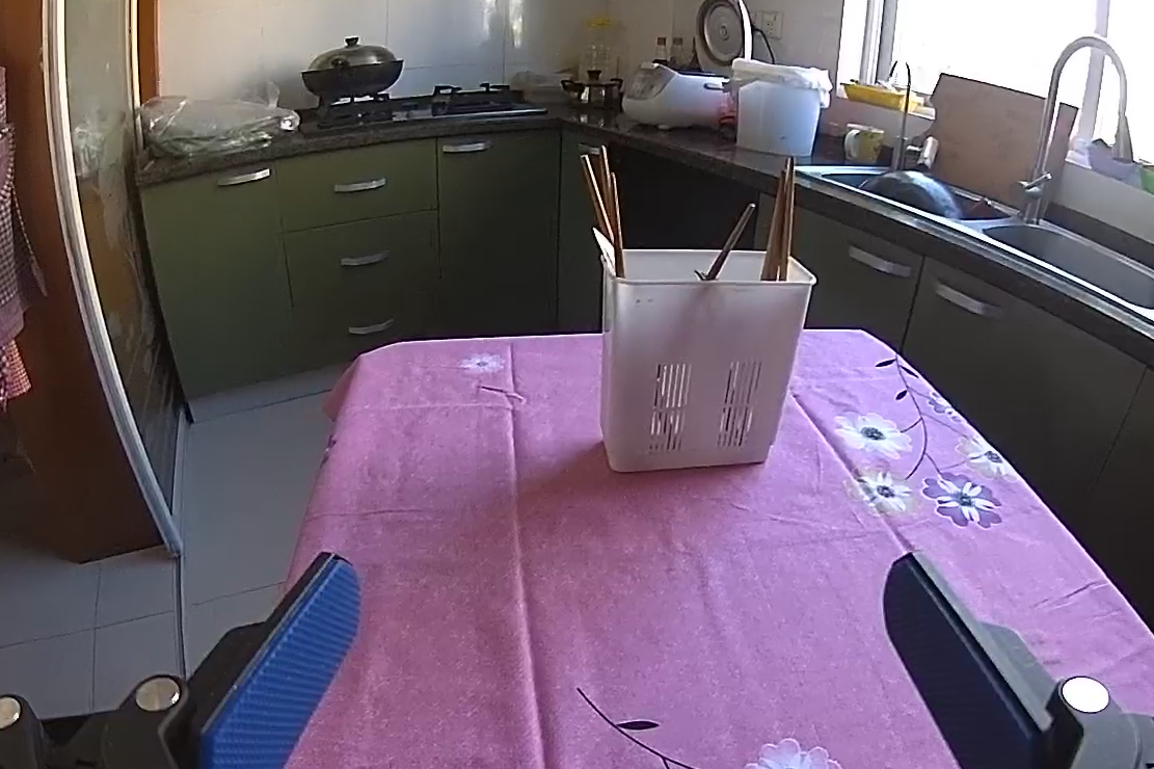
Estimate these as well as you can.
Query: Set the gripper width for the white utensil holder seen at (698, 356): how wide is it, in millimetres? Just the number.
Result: 138
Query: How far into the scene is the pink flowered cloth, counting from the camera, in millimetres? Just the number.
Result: 288
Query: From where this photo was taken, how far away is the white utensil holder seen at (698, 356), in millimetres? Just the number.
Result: 436
